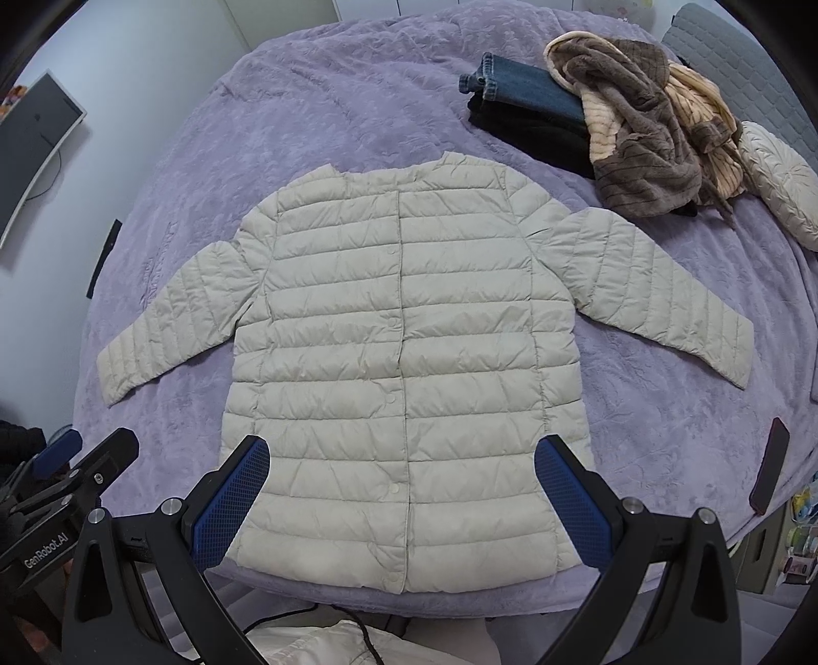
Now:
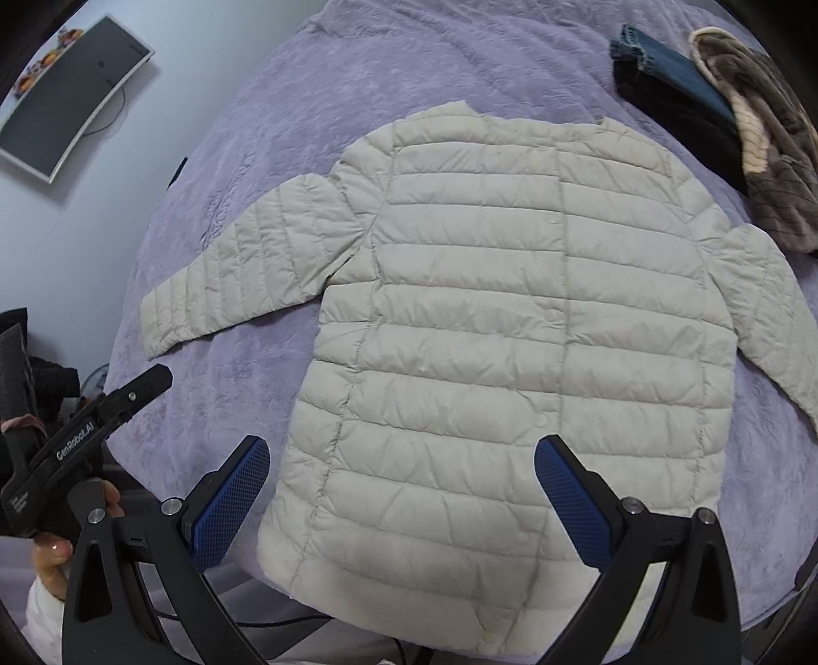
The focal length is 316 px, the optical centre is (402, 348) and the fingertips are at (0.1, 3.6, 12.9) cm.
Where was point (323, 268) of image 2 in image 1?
[233, 315]
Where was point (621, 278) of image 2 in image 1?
[447, 283]
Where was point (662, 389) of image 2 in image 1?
[489, 359]
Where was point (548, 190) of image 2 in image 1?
[389, 227]
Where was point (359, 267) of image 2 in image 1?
[257, 311]
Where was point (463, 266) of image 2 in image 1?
[326, 299]
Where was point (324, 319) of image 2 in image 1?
[237, 352]
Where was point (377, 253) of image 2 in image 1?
[268, 298]
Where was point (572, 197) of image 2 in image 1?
[408, 229]
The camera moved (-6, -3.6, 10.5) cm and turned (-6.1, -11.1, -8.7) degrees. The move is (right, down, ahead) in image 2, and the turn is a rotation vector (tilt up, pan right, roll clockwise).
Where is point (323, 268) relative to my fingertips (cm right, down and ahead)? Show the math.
In image 1: (233, 315)
Lens distortion: too large to triangulate
Estimated depth ≈ 29.3 cm
Right of the camera ≈ -7.6 cm
Down from the camera ≈ -7.7 cm
From the fingertips = (right, down, depth) - fingertips = (-7.6, -7.7, 29.3) - (0.1, 3.6, 12.9) = (-7.7, -11.3, 16.4) cm
Between the fingers? no
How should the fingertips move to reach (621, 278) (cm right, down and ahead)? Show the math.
In image 1: (447, 283)
Lens distortion: too large to triangulate
Estimated depth ≈ 21.0 cm
Right of the camera ≈ 18.2 cm
Down from the camera ≈ -5.8 cm
From the fingertips = (right, down, depth) - fingertips = (18.2, -5.8, 21.0) - (0.1, 3.6, 12.9) = (18.1, -9.4, 8.1) cm
Between the fingers? no
